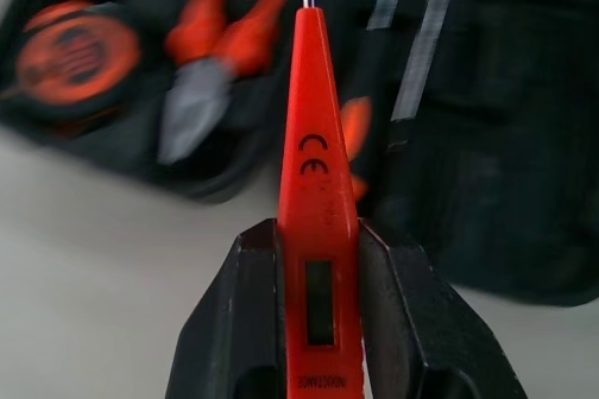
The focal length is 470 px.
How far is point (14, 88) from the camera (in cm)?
20.4
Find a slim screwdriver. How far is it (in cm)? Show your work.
Pixel: (313, 210)
Opposite edges: (280, 204), (353, 201)
Size in the image = sqrt((353 - 280)^2 + (204 - 201)^2) = 73 px
True size ≈ 1.4 cm
Depth = focal length * true size / size in the image = 470 * 1.4 / 73 = 9.0 cm
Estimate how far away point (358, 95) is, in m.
0.20
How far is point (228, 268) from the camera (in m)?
0.08
